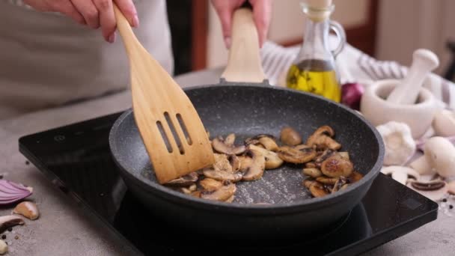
Is the red onion at x=352, y=94 nearer to the point the photo was taken from than the wooden spatula at x=163, y=113?
A. No
B. Yes
A. No
does the champignon mushroom at x=221, y=170 sit further than 120 cm away from the lens
A. Yes
B. No
B. No
How much is the distance from the wooden spatula at x=163, y=113 to the champignon mushroom at x=221, y=170?
A. 5.3 cm
B. 8.7 cm
B. 8.7 cm
From where this photo was taken, how far away is the sliced mushroom in pan at x=296, y=154?
A. 63.4 cm
B. 40.0 cm
C. 159.4 cm
D. 100.5 cm
D. 100.5 cm
How far away from the viewer does point x=454, y=129 sit?
A. 111.6 cm
B. 48.8 cm
C. 73.8 cm
A. 111.6 cm
